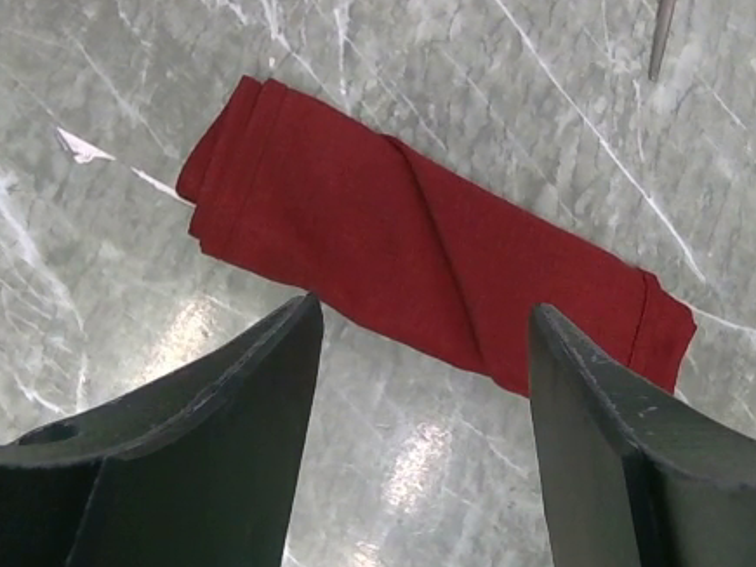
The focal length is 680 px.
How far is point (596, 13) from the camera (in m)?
0.38
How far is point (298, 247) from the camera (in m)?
0.31
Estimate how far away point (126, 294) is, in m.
0.31
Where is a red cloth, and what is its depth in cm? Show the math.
Location: (315, 202)
Opposite edges: (197, 147), (677, 368)
Span in pixels = √((677 - 197)² + (368 - 147)²) = 528 px
True span ≈ 26.0 cm
Depth = focal length · true span / span in pixels = 680 · 26.0 / 528 = 33.5 cm
